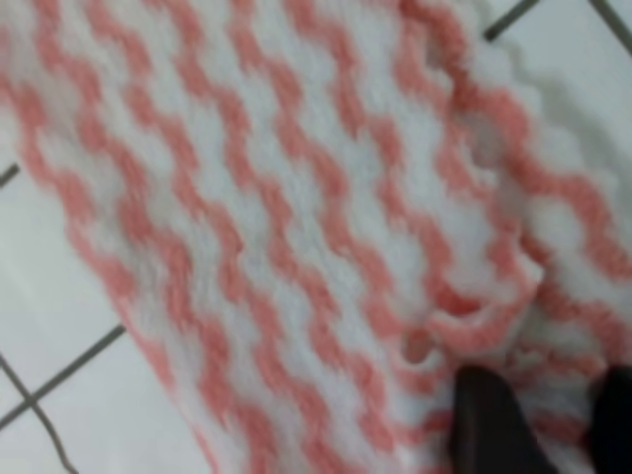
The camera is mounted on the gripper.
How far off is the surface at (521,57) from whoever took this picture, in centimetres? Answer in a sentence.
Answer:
The camera sees the surface at (521,57) at a depth of 10.9 centimeters.
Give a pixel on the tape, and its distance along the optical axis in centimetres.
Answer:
The camera can't see the tape from here.
